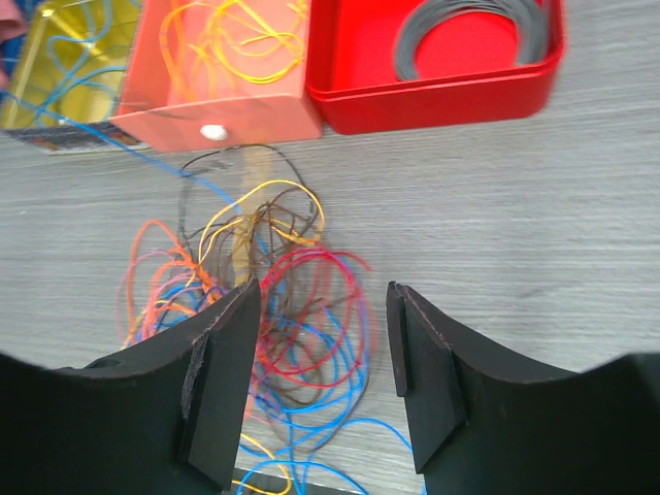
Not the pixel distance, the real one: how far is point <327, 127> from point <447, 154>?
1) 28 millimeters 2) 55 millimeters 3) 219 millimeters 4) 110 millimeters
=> 4
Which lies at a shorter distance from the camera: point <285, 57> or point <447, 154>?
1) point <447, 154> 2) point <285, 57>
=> 1
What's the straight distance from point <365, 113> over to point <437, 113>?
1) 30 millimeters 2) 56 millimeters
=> 2
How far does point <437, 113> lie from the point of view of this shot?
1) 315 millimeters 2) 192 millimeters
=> 1
